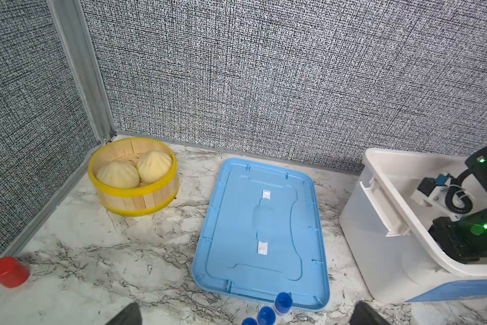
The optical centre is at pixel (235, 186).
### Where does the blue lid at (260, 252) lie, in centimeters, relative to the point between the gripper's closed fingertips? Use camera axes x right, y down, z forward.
[3.0, 5.6, 31.7]

